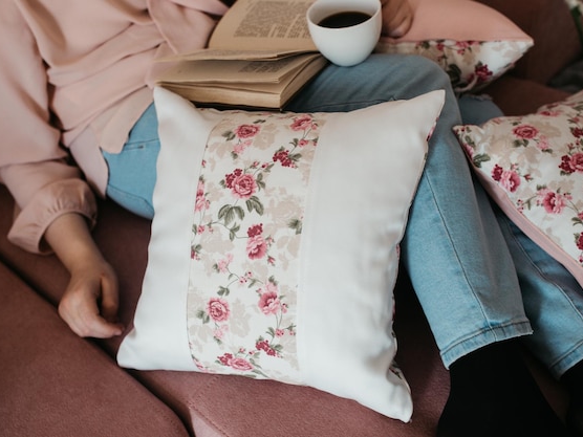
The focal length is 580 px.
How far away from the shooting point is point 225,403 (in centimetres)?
79

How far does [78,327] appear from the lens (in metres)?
0.90

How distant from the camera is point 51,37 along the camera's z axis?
3.15 feet

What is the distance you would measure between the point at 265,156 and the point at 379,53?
337mm

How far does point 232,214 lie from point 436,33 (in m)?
0.50

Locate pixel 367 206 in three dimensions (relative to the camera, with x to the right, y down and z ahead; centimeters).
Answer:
(9, -1, 69)

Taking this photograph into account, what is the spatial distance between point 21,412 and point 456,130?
0.73 metres

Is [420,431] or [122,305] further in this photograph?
[122,305]

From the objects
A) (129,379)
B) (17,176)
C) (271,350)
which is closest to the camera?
(271,350)

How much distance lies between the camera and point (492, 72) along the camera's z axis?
3.17 ft

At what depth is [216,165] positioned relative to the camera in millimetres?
746

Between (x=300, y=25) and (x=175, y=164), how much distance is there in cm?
33

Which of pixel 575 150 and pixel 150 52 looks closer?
pixel 575 150

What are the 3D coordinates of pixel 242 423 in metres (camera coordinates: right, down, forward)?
(-0.06, 0.27, 0.76)

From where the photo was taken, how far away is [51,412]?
32.3 inches

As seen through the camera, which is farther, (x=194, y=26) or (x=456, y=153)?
(x=194, y=26)

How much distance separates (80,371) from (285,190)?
0.44 metres

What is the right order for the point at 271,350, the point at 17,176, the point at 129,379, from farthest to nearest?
the point at 17,176
the point at 129,379
the point at 271,350

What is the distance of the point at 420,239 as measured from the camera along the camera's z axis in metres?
0.74

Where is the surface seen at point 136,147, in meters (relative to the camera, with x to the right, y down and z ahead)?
(-0.26, -0.12, 0.96)

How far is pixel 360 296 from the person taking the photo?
2.21ft

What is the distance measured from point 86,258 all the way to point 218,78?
14.9 inches

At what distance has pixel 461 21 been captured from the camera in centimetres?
94
